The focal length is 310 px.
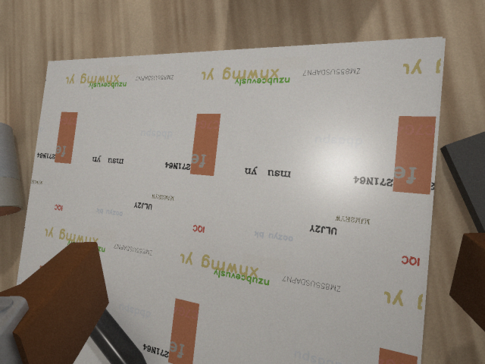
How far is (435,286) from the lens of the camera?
11.1 cm

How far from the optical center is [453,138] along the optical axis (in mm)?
113

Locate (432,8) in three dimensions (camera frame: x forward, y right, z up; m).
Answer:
(0.119, 0.074, 0.067)

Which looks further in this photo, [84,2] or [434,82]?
[84,2]

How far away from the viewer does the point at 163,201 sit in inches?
4.56

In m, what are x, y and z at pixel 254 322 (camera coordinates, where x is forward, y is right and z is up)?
(0.101, 0.004, -0.046)

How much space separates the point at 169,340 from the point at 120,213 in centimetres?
5.1

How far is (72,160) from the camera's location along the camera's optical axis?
0.433 feet

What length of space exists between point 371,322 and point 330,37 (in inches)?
4.35

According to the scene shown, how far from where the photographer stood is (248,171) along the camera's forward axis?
106 mm

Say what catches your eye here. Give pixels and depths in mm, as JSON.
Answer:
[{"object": "book", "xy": [247, 198], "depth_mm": 105}, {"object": "plug", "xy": [115, 342], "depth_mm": 108}]

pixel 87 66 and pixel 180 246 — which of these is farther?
pixel 87 66

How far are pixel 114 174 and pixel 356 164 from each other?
0.091 meters

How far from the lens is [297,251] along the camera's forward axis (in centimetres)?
9.8

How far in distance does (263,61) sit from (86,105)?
79mm

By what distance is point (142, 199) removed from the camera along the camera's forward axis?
119 millimetres

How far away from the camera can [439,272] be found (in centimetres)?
11.1

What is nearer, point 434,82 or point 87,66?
point 434,82
